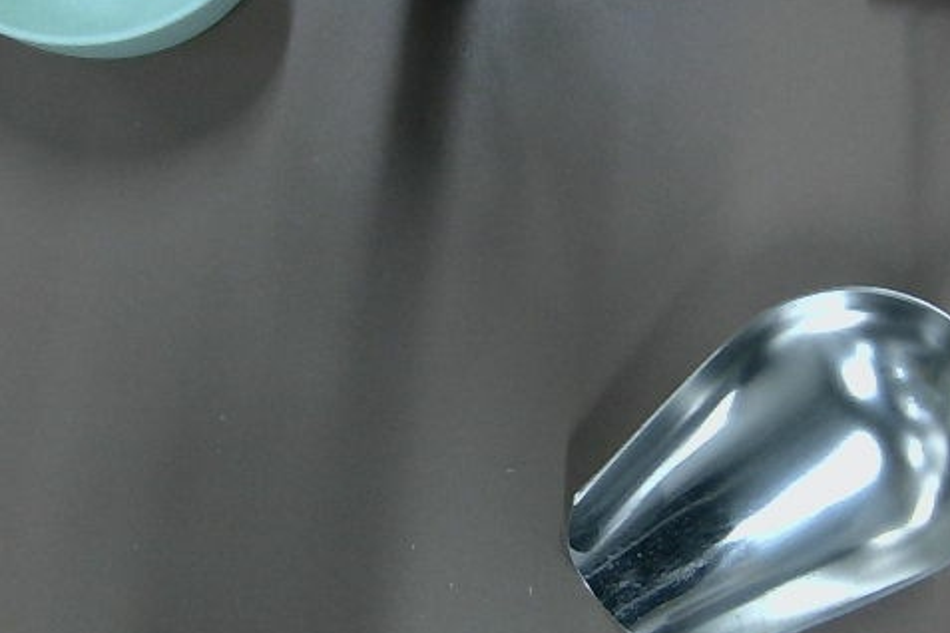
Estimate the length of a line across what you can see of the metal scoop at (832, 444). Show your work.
Physical span ≈ 10.4 cm
Opposite edges: (773, 310), (897, 590)
Span in pixels = √((897 - 773)² + (590 - 310)²) = 306 px
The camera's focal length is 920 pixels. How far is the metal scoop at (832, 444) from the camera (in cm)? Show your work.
Distance from the camera = focal length · physical span / span in pixels = 920 · 10.4 / 306 = 31.3 cm
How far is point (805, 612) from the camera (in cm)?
31.5
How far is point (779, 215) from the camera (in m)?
0.346
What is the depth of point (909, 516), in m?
0.310
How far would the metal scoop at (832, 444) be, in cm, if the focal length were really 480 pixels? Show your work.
Distance from the camera = focal length · physical span / span in pixels = 480 · 10.4 / 306 = 16.3 cm
